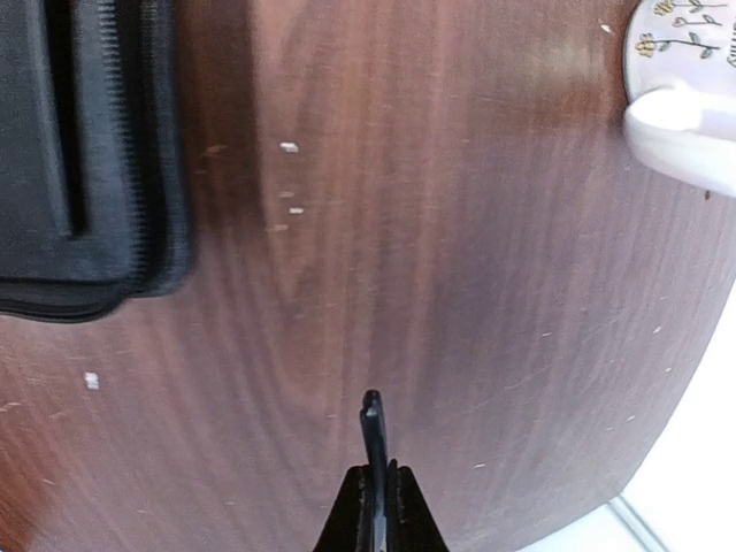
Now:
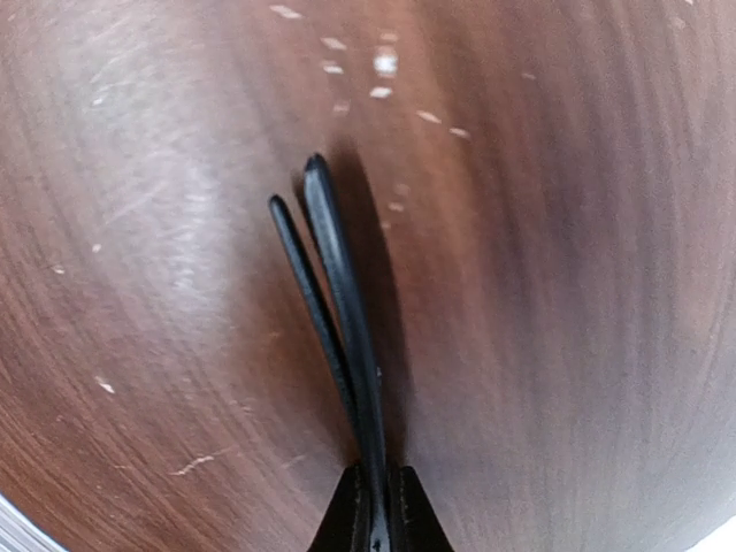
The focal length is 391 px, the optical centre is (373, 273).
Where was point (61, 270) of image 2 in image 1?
out of view
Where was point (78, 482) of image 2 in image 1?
out of view
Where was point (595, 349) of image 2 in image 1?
[217, 400]
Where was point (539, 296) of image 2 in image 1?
[172, 363]
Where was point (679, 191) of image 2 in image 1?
[271, 326]
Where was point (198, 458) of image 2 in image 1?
[12, 403]
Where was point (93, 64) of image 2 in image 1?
out of view
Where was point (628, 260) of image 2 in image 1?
[231, 357]
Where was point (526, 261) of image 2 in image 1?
[161, 345]
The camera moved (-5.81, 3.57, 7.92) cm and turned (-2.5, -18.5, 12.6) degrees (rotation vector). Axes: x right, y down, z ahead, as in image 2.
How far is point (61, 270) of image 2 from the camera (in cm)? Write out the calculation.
Match in image 1: out of view, so can't triangulate
Depth: about 6.3 cm
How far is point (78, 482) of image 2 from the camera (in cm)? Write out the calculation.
Match in image 1: out of view, so can't triangulate
Depth: about 9.1 cm
